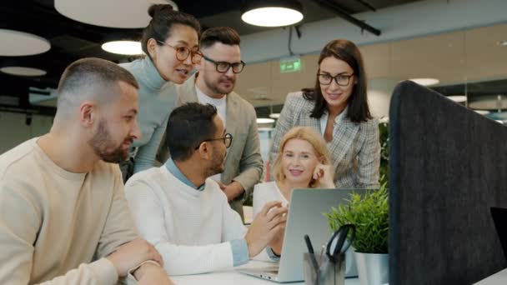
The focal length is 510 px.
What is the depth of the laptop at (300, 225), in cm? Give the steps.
Edges: (239, 269), (357, 269)
Physical size parallel to the image plane ≈ 32.2 cm
Size in pixels = 357 - 239 = 118 px
Distance from the camera = focal length · physical size / size in pixels = 510 · 32.2 / 118 = 139.2 cm
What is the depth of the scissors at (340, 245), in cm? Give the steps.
Edges: (353, 224), (329, 260)
Physical size parallel to the image plane ≈ 9.2 cm
Size in pixels = √((353 - 329)² + (260 - 224)²) = 43 px
Distance from the camera = focal length · physical size / size in pixels = 510 · 9.2 / 43 = 109.1 cm
